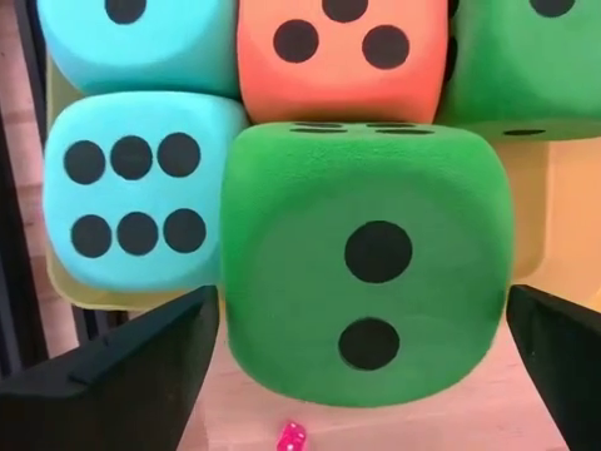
I'd like the distance from the camera to the green die. Answer: From the viewpoint of this photo, the green die is 9.9cm away.
vertical offset, wrist-cam image, gripper line to the green die Answer: The gripper's vertical error to the green die, expressed in its own frame, is 1.5cm up.
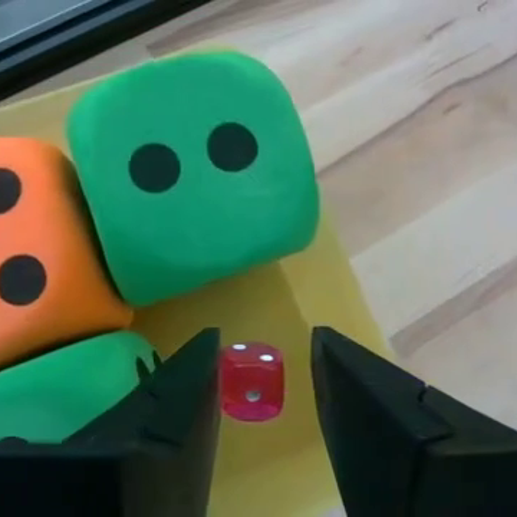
I'd like the distance from the camera to the yellow tray seen at [339, 310]. Answer: From the viewpoint of this photo, the yellow tray seen at [339, 310] is 23.6cm away.
